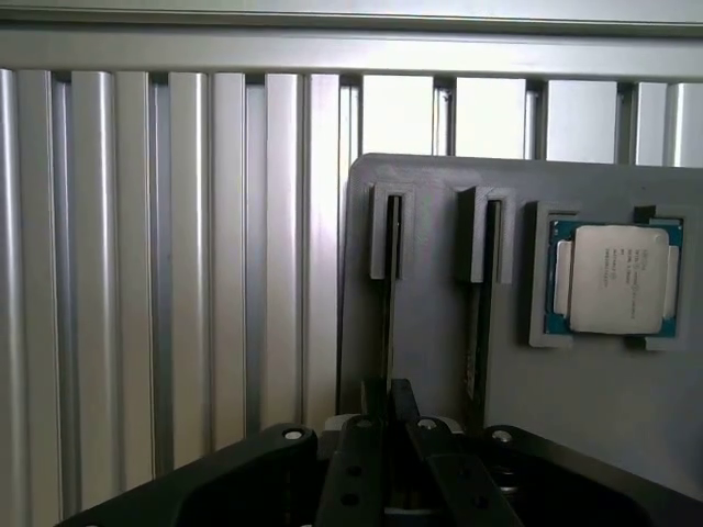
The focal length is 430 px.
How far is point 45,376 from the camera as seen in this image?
18.3 cm

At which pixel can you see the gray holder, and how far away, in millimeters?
(431, 328), 180 millimeters

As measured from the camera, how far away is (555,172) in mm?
178

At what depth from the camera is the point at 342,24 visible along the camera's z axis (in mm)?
183

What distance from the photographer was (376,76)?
0.595 ft

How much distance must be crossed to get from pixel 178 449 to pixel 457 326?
0.429ft

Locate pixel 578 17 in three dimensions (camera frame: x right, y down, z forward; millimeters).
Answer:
(97, -107, 182)

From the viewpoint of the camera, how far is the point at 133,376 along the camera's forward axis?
0.18 m

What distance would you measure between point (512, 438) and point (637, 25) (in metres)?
0.19

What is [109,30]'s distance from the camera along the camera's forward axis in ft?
0.58

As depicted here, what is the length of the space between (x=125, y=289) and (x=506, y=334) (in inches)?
6.37

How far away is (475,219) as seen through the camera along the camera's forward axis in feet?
0.51

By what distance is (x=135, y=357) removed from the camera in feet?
0.60

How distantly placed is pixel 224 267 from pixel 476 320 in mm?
106

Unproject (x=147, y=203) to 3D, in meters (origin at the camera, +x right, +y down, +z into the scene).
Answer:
(-0.086, -0.027, 0.182)
